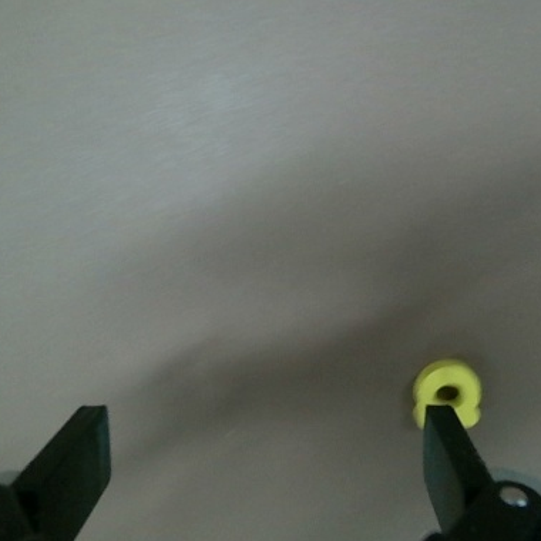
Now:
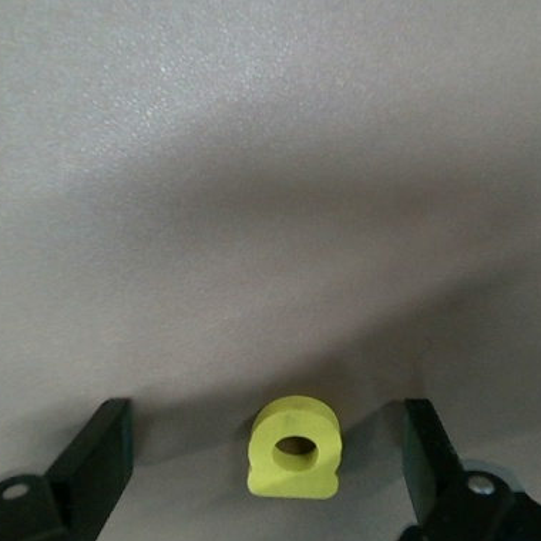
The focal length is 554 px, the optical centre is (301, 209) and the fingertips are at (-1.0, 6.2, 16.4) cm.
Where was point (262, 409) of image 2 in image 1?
[422, 370]
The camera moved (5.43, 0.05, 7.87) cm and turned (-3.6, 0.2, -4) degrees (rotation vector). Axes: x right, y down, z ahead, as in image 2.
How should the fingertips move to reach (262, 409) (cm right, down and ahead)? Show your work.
Match in image 1: (422, 370)
Lens distortion: small
Corrected for the turn = (422, 370) rotated by (3.6, -0.2, 4) degrees = (408, 341)
Shift in x = 408 - 262 = 146 px
Pixels from centre = 408 - 301 = 107 px
Depth = (focal length * move right - pixels from centre * move ahead) / shift = (554 * 5.43 - 107 * 7.87) / 146 = (3008.22 - 842.09) / 146 = 2166.13 / 146 = 14.8 cm
Right of the camera = (x - centre x) * depth / focal length = (262 - 301) * 14.8 / 554 = -1.0 cm
Down from the camera = (y - centre y) * depth / focal length = (409 - 209) * 14.8 / 554 = 5.3 cm
From the fingertips = (right, down, depth) - fingertips = (-1.0, 5.3, 14.8) - (-1.0, 6.2, 16.4) = (0.0, -0.9, -1.6) cm
Between the fingers? yes
